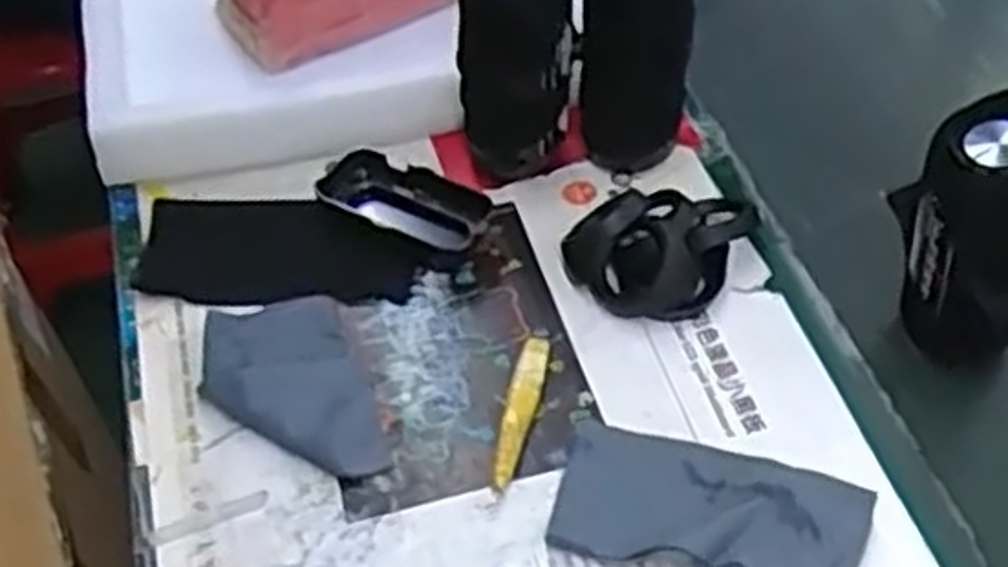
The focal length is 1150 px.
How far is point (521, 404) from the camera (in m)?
0.624
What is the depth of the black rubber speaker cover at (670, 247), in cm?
67.6
